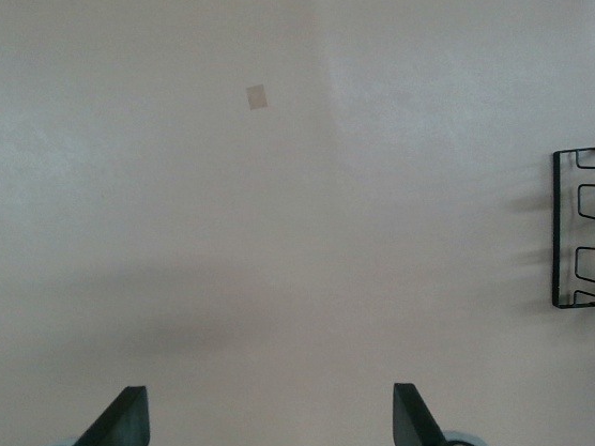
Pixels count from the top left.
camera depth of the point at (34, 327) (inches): 23
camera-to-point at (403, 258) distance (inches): 23
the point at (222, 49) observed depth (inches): 22
